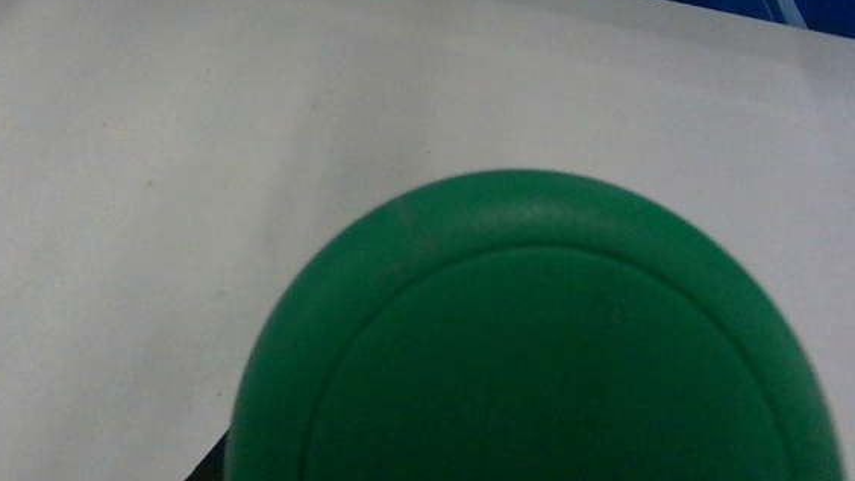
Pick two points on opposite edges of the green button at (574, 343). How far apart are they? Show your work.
Actual size ≈ 6.1 cm
Opposite edges: (256, 343), (799, 343)
Apparent size = 799 - 256 = 543 px
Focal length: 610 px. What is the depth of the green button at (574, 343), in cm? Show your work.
Depth = focal length · actual size / apparent size = 610 · 6.1 / 543 = 6.9 cm
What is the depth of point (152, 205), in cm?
27.6
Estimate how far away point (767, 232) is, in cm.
29.9
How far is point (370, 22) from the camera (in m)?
0.360
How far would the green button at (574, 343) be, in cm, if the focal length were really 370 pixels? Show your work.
Depth = focal length · actual size / apparent size = 370 · 6.1 / 543 = 4.2 cm
